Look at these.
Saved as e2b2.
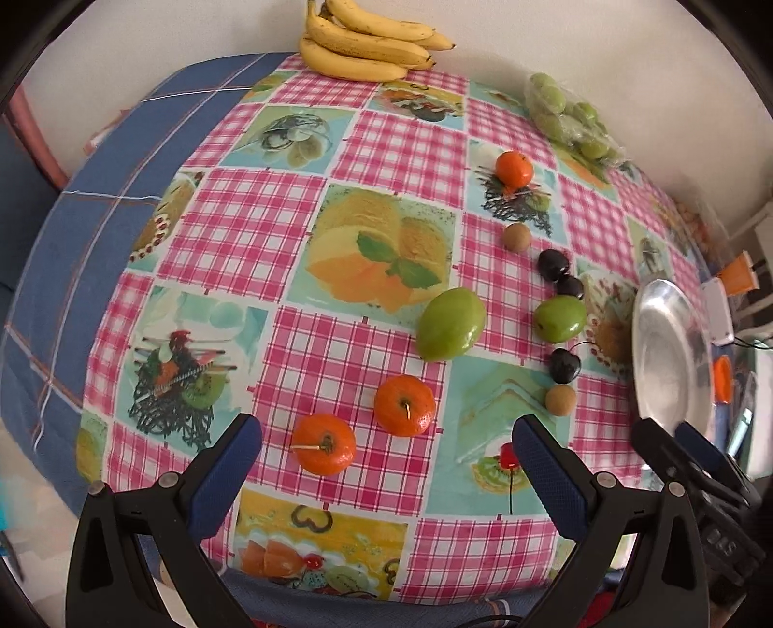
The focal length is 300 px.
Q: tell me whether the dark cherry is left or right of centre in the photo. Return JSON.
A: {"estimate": "right"}
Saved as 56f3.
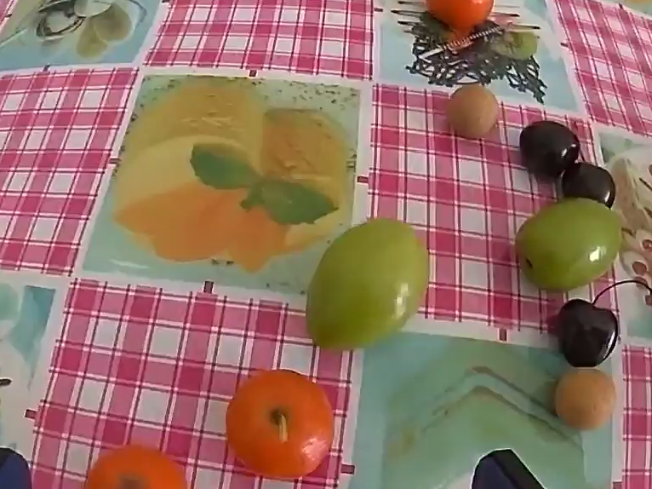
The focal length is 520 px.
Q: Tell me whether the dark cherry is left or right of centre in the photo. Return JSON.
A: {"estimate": "right"}
